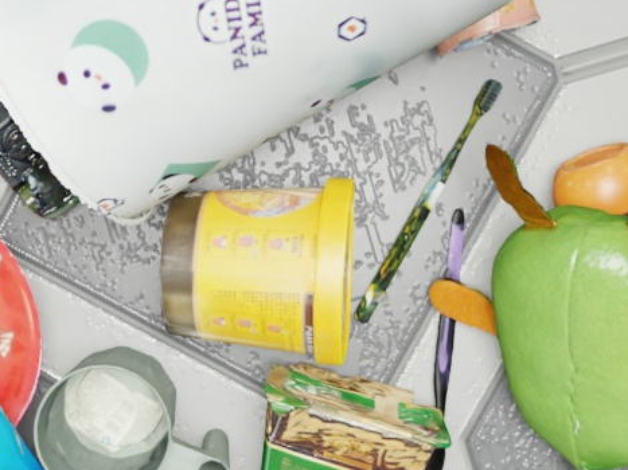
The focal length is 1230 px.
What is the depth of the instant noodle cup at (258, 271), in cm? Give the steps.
Endpoints: (160, 271), (352, 271)
True size ~ 12.2 cm
Apparent size = 352 - 160 = 192 px
Depth = focal length * true size / apparent size = 1230 * 12.2 / 192 = 78.2 cm
